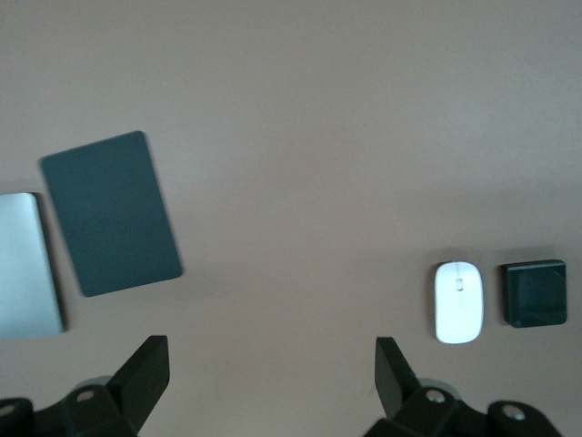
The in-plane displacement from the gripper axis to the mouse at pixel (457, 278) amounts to 218 millimeters to the right and 33 millimeters down.
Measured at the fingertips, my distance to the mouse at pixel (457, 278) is 356 millimeters.
